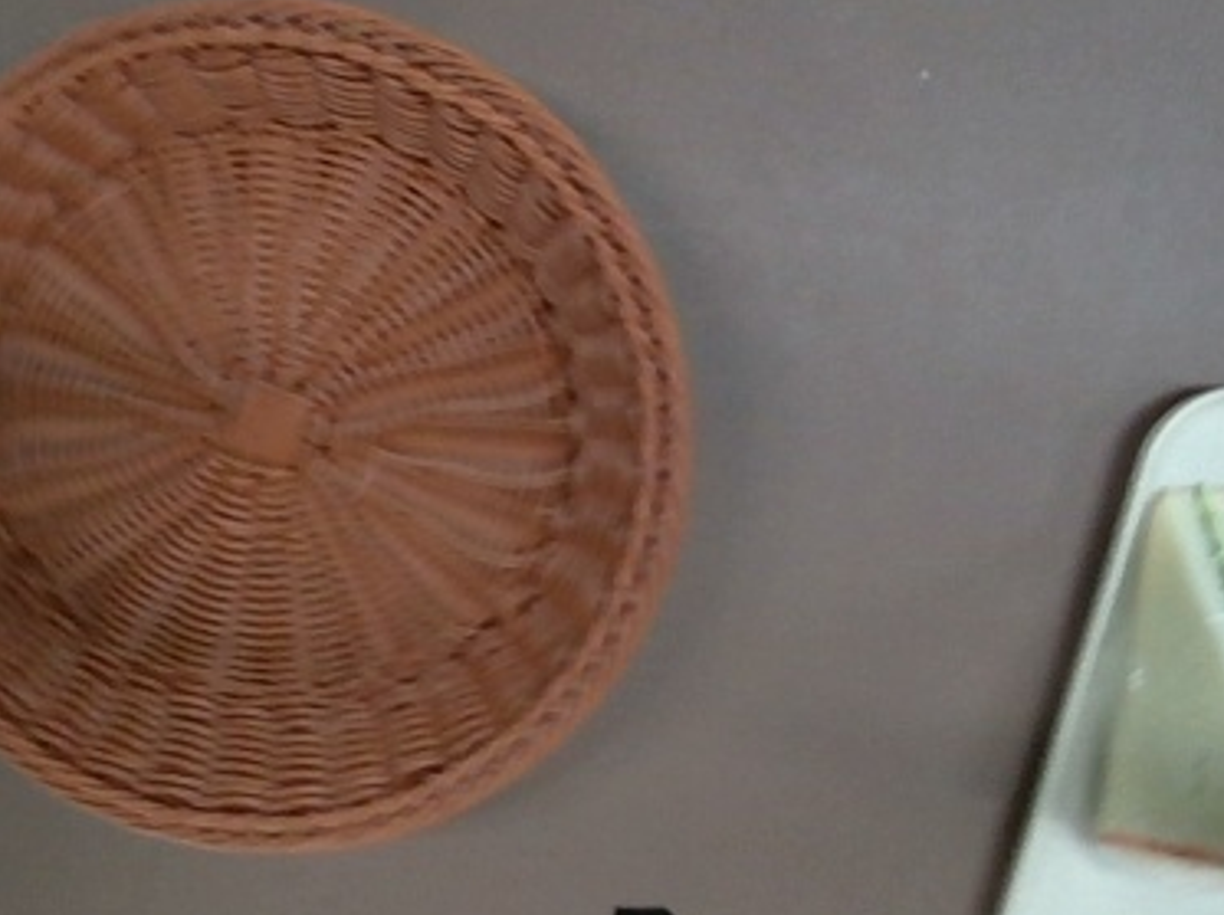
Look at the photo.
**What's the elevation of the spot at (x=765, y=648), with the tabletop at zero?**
0.0 centimetres

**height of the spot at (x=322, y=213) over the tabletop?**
1.6 centimetres

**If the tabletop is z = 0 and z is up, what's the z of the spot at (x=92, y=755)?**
4.2 centimetres

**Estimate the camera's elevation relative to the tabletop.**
48.1 centimetres

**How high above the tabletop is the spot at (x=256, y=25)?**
6.0 centimetres

